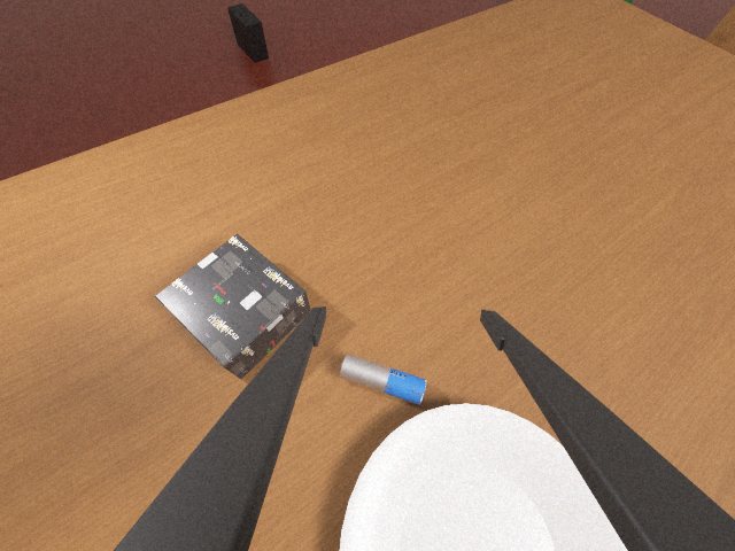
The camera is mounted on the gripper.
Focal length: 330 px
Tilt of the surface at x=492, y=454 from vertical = 68 degrees
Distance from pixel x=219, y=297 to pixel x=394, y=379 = 6.1 in
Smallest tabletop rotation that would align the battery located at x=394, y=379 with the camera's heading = 77 degrees
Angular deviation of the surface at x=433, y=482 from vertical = 89 degrees
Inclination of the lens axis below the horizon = 61 degrees
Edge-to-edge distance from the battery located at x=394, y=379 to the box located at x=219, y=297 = 2.2 in
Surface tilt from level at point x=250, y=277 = 0 degrees
